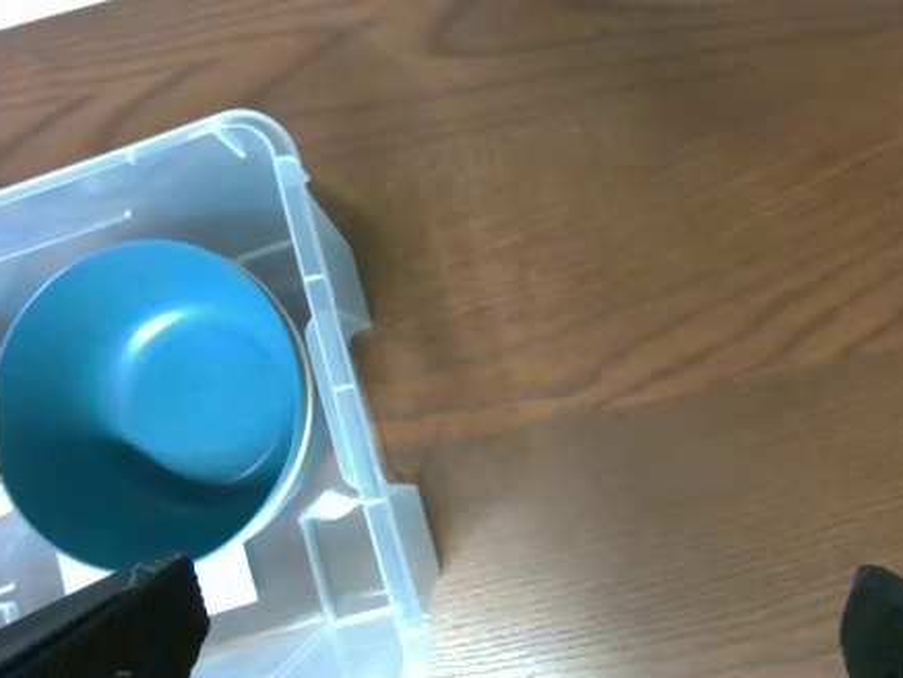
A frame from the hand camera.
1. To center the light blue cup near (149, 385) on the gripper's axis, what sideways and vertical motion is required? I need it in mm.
216 millimetres to the left, 101 millimetres down
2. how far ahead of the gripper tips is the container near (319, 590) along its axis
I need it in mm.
246 millimetres
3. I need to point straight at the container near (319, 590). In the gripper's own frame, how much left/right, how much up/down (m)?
0.121 metres to the left, 0.224 metres down
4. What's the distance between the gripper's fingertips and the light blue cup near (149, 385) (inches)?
14.5 inches
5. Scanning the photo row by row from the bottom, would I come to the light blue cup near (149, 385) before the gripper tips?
no
